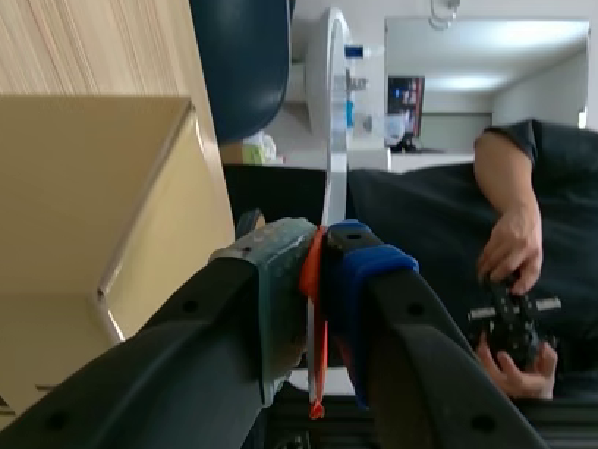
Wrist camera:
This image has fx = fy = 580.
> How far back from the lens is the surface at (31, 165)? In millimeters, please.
193 millimeters
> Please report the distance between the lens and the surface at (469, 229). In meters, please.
0.958 meters
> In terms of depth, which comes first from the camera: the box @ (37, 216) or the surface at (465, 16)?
The box @ (37, 216)
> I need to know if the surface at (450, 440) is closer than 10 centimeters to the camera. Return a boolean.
True
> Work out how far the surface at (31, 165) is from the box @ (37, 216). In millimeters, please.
27 millimeters
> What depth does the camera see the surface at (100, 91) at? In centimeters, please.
36.6 centimeters
